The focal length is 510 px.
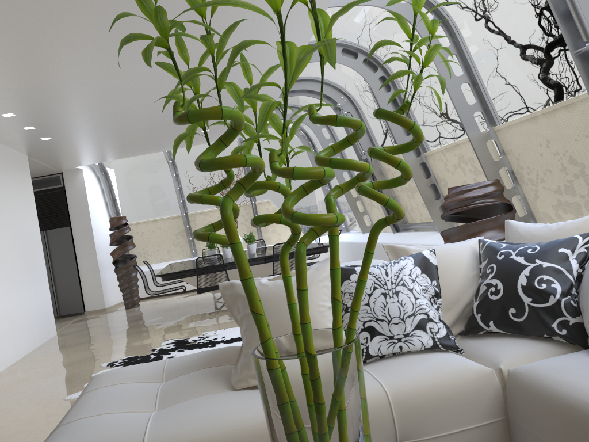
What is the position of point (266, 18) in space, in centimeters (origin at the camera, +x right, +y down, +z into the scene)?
(-24, -172, 434)

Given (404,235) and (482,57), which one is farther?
(404,235)

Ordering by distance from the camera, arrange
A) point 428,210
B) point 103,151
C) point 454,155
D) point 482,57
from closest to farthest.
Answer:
1. point 482,57
2. point 454,155
3. point 428,210
4. point 103,151

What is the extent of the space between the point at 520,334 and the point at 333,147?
1650 millimetres

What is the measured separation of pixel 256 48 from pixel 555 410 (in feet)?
13.9

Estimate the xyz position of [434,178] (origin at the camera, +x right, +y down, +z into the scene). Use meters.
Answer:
(1.76, -0.54, 6.41)

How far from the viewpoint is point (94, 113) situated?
6.36 m

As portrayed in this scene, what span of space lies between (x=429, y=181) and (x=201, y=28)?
11.3 feet

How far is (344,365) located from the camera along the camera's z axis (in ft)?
2.83

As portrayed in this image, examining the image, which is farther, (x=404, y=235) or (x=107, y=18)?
(x=404, y=235)

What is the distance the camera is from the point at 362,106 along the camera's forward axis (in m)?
7.63

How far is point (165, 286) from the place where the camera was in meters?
11.2

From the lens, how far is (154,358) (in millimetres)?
5213

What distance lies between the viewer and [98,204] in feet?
35.1

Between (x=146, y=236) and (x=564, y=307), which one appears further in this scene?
(x=146, y=236)

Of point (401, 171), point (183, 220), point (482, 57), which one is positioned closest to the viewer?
point (401, 171)

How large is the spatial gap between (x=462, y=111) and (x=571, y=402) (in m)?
3.64

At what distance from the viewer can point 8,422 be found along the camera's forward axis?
12.9 feet

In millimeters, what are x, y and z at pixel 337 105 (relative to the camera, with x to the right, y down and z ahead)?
(647, -1741, 7701)

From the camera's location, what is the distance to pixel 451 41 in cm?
484

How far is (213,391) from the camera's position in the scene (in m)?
2.29

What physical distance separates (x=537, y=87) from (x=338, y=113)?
12.8 ft

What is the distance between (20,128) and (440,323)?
609cm
